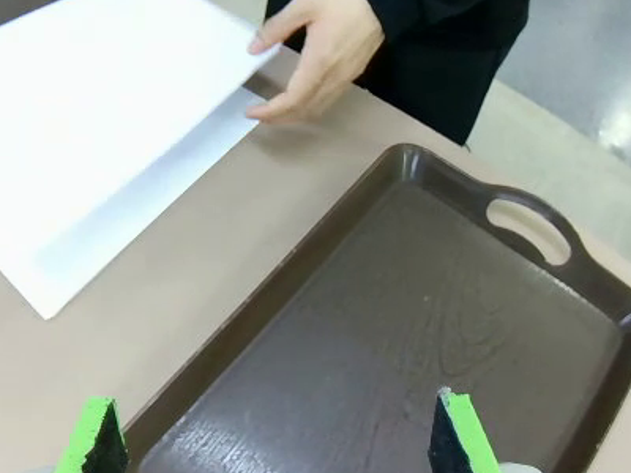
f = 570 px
Q: Does the camera see the spot at pixel column 554, row 429 at a greater distance than the spot at pixel column 316, row 119? Write 1 for yes and 0 for no.
A: 0
Q: Give me the depth of the spot at pixel column 76, row 230. Measure in inches.
A: 19.2
Q: Tell me if the spot at pixel column 218, row 431 is nearer to the camera than 20 inches. Write 1 for yes and 0 for no.
A: 1
Q: What's the depth of the spot at pixel column 579, row 145 in this frame? Measure in inches.
A: 67.4
Q: Please report the distance between the lens and the spot at pixel column 314, row 300. Measure in inches.
A: 17.9
Q: what depth is the spot at pixel column 421, row 355 at
Measure in inches.
A: 17.1
Q: Work out how far the spot at pixel column 218, row 431 is from the spot at pixel column 579, row 145. Measure in inches.
A: 65.6
Q: Between the spot at pixel column 314, row 300 and the spot at pixel column 554, row 429, how far is it? Measure in inches.
A: 8.7
